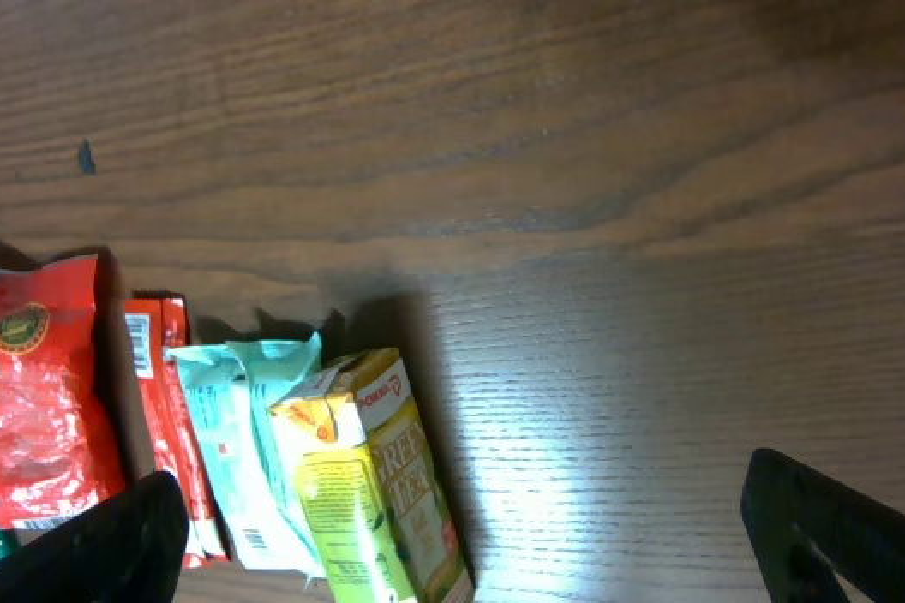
1. When passing the red snack packet at x=155, y=317 over to the package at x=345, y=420, does the object travel rightward in the photo?
Yes.
2. After rotating the image 180 degrees, does the package appear to the left of the red snack packet at x=155, y=317?
Yes.
3. A stop to keep the pale green packet at x=239, y=376 from being shoved away by the gripper should go on which side of the pale green packet at x=239, y=376, right or left, in the camera's view?
Left.
4. If the robot shifts sideways to the camera's left, does it go toward or away from the pale green packet at x=239, y=376?
Toward.
